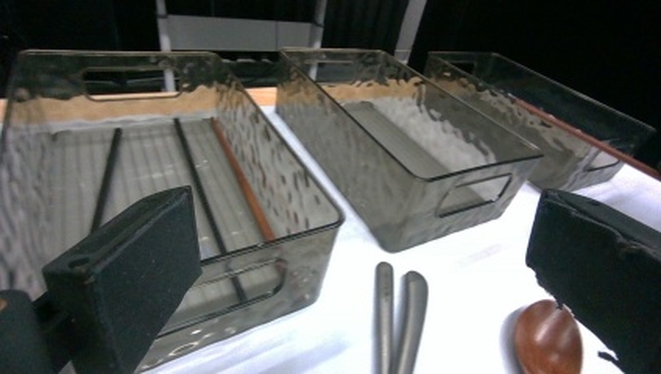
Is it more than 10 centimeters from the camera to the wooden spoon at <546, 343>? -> Yes
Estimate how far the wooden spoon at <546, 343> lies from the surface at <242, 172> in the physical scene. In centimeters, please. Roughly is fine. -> 27 centimeters
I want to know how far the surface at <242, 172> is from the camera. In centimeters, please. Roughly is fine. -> 31 centimeters
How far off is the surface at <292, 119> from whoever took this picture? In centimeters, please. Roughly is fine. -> 39 centimeters
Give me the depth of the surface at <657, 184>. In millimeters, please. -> 464 millimeters
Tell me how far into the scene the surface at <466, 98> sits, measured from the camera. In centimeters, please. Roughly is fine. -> 46 centimeters
